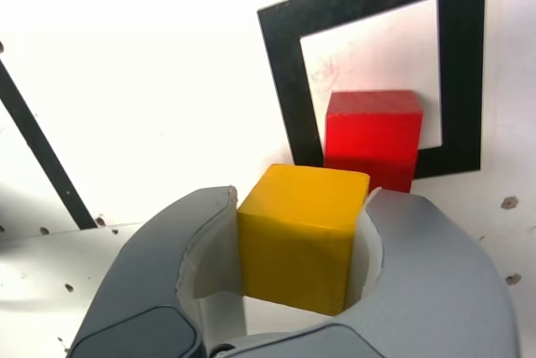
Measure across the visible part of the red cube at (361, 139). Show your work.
True size ≈ 4.0 cm
Edge pixels: (326, 139), (419, 141)
Size in the image = sqrt((419 - 326)^2 + (141 - 139)^2) = 93 px
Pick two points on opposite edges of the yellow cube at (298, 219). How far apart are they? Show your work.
True size ≈ 5.1 cm
Edge pixels: (283, 304), (309, 166)
Size in the image = sqrt((309 - 283)^2 + (304 - 166)^2) = 140 px
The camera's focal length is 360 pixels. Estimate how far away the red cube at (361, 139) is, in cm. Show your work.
Depth = focal length * true size / size in the image = 360 * 4.0 / 93 = 15.5 cm
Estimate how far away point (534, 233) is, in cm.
20.4
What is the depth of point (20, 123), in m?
0.26
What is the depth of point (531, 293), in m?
0.22
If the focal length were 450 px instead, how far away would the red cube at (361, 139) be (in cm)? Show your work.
Depth = focal length * true size / size in the image = 450 * 4.0 / 93 = 19.4 cm
